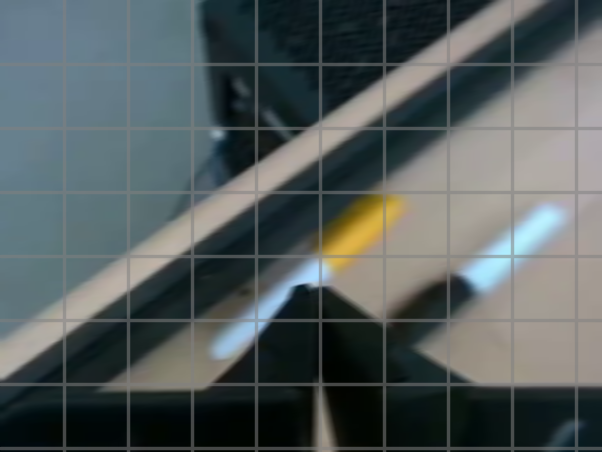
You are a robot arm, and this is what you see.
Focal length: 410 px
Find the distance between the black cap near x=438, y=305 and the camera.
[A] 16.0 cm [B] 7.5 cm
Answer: [A] 16.0 cm
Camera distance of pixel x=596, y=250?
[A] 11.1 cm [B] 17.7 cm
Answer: [B] 17.7 cm
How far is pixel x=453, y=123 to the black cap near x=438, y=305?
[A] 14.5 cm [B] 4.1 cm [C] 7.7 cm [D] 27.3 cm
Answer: [C] 7.7 cm
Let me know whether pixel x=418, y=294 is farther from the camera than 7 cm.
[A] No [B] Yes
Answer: [B] Yes
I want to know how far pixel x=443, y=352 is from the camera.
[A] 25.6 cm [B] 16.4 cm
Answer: [B] 16.4 cm
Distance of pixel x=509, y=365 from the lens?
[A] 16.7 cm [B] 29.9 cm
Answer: [A] 16.7 cm
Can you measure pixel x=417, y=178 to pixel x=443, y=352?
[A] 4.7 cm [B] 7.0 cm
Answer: [B] 7.0 cm
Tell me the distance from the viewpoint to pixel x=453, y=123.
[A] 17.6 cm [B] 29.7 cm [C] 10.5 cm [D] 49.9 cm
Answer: [A] 17.6 cm
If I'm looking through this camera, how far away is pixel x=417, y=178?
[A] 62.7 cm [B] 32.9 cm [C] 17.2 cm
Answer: [C] 17.2 cm
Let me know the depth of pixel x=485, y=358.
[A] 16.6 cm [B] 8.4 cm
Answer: [A] 16.6 cm
